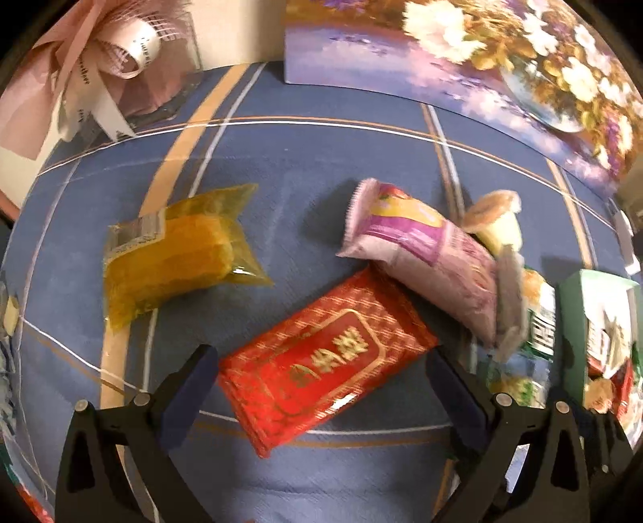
- depth check: the purple packet at (422, 254) beyond the tablecloth at (322, 161)? Reply YES or NO.
= NO
- Point (386, 135) nearer to the lens than point (215, 346)? Reply YES or NO.
= NO
- What's the length of the vector from the tablecloth at (322, 161) to the purple packet at (422, 254)? In cm, please.
= 10.7
